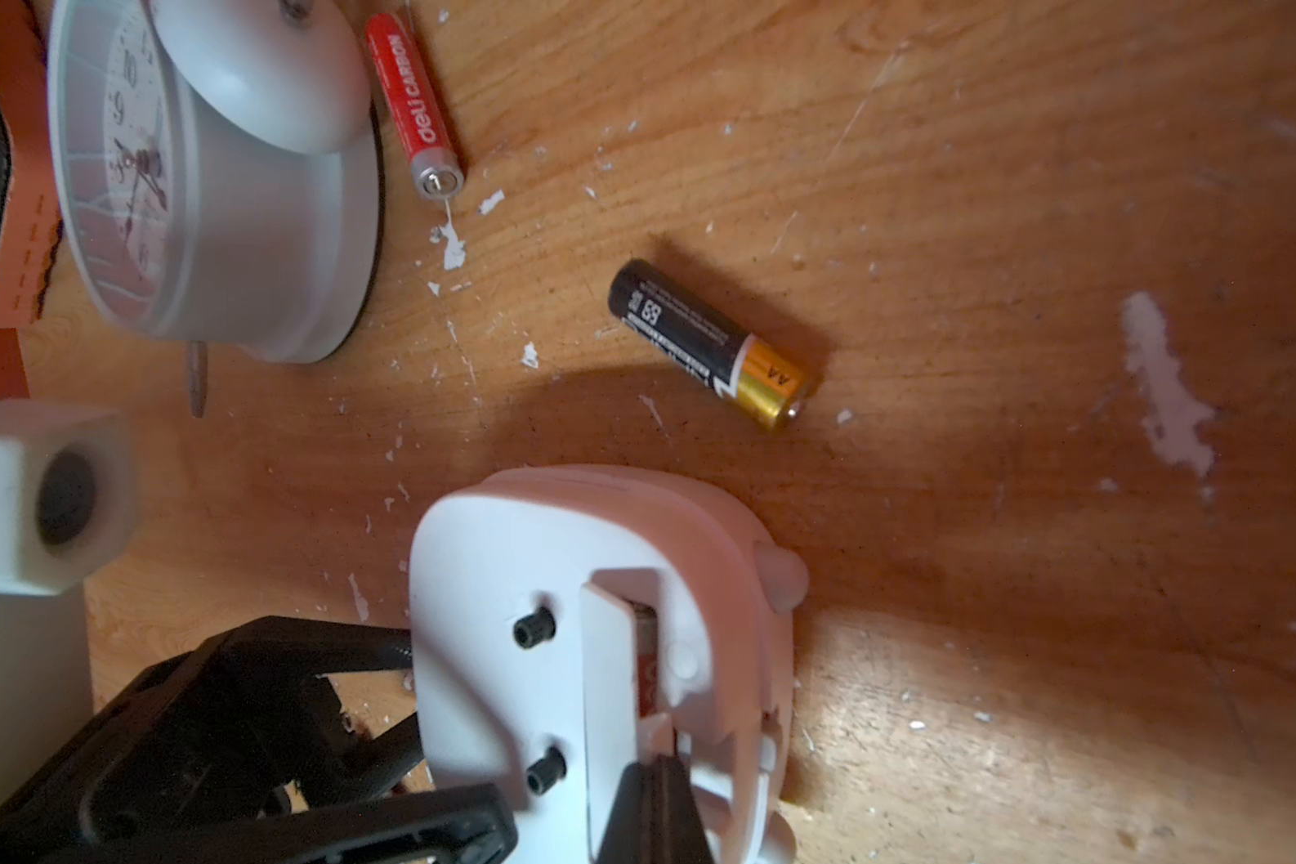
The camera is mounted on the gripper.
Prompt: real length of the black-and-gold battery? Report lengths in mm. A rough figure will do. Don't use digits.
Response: forty-nine millimetres

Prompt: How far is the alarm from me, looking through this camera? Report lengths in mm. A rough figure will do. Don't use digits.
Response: one hundred ten millimetres

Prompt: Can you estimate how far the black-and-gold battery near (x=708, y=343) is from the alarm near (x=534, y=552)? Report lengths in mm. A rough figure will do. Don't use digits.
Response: fifty-three millimetres

